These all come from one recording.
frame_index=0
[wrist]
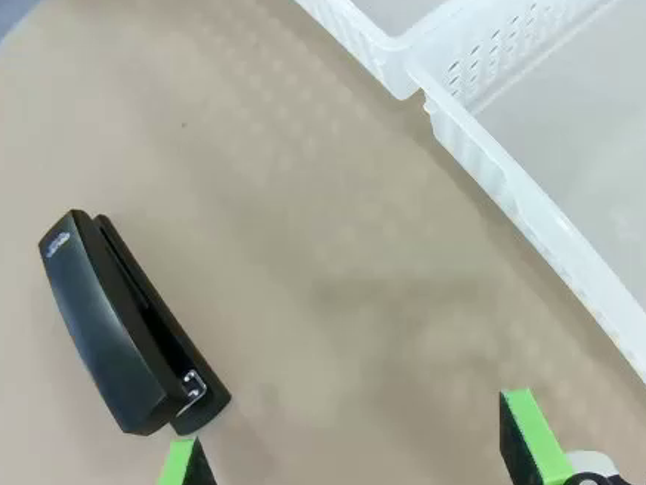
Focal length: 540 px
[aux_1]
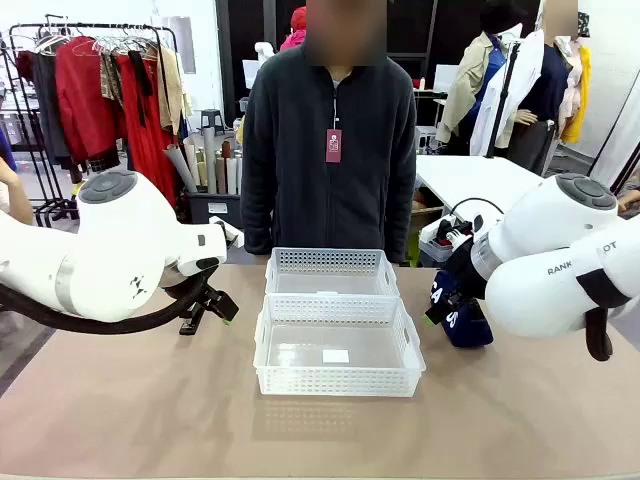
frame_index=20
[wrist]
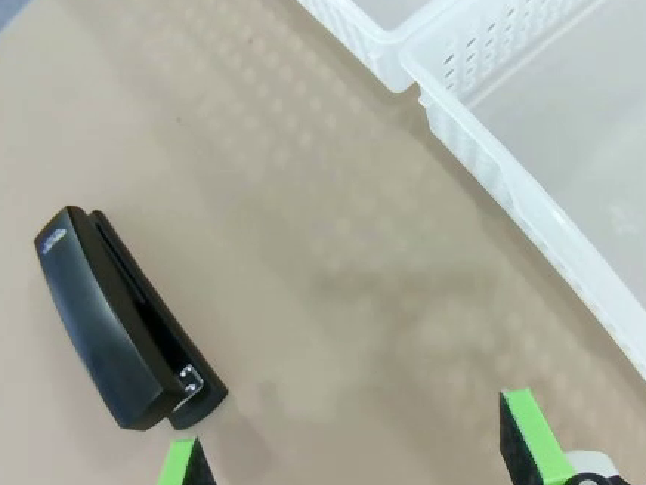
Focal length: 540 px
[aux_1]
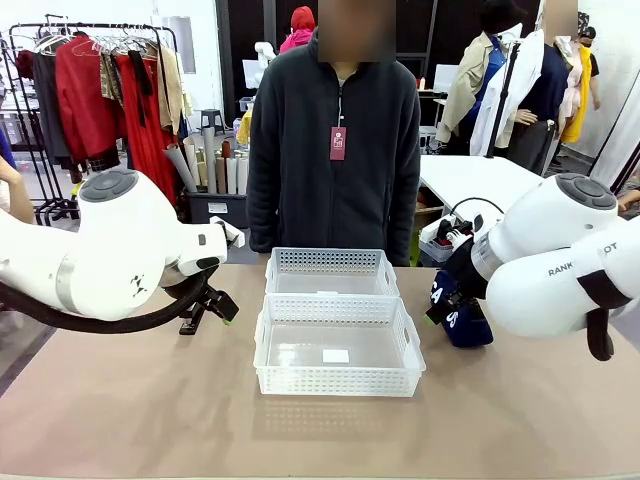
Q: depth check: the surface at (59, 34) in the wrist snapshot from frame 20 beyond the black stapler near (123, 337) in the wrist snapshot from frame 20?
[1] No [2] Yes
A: 2
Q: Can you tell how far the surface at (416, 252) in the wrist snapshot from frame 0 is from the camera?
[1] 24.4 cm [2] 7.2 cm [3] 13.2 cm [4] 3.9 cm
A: 1
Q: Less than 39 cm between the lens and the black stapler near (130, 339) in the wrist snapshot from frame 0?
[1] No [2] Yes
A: 2
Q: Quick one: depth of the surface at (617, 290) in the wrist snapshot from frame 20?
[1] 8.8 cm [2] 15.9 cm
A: 2
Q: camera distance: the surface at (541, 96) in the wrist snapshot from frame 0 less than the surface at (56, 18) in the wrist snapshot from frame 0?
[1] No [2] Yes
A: 2
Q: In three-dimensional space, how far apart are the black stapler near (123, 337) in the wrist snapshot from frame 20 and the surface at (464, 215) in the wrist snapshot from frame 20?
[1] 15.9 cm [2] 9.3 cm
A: 1
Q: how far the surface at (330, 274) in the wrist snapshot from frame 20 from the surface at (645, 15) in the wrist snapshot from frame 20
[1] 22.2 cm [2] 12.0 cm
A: 1
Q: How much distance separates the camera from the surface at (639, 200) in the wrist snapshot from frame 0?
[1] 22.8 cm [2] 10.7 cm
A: 1
